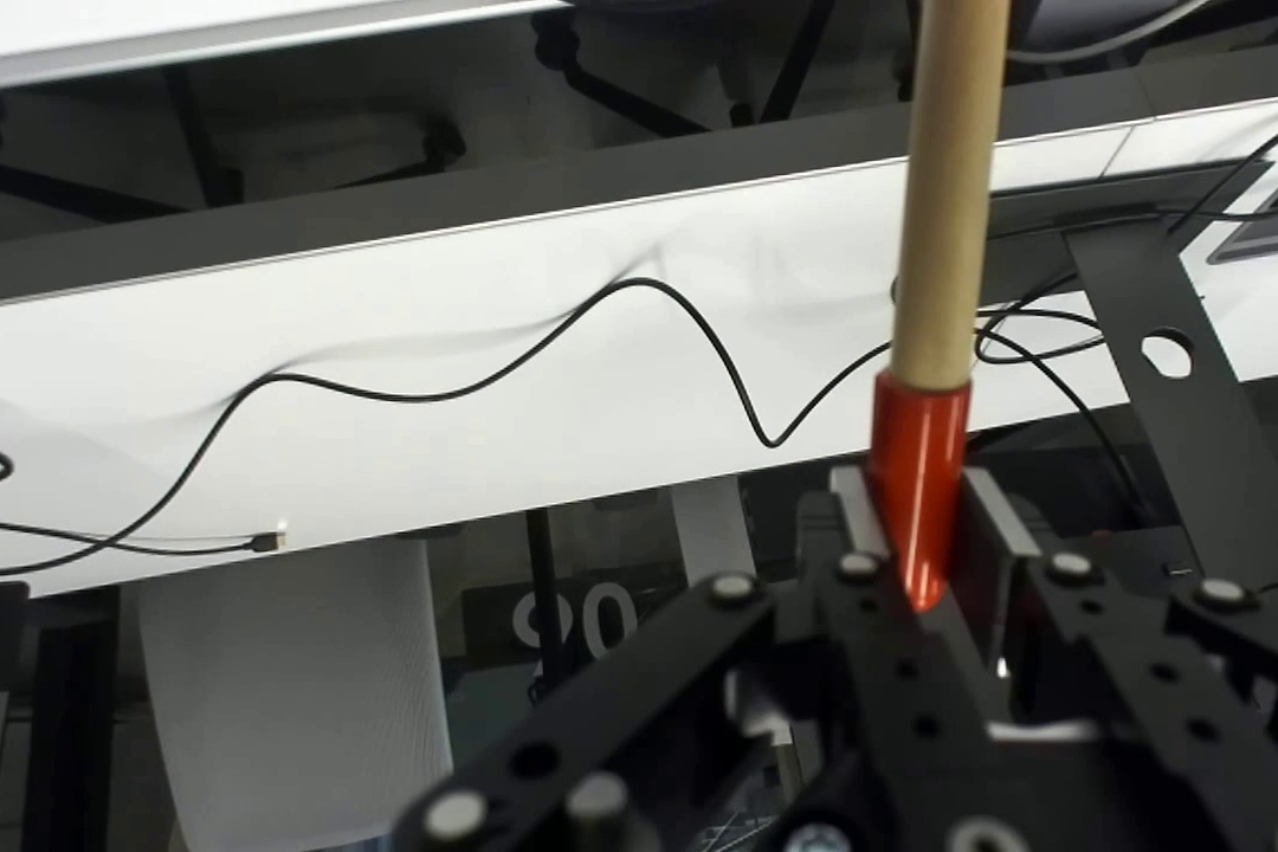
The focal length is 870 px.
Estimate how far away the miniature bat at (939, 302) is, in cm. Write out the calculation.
Real size ≈ 1.4 cm
Endpoints: (895, 297), (976, 307)
Size in the image = √((976 - 895)² + (307 - 297)²) = 82 px
Distance from the camera = focal length × real size / size in the image = 870 × 1.4 / 82 = 14.9 cm
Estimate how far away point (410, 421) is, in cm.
81.4
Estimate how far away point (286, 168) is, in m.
1.519
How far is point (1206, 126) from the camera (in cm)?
57.8
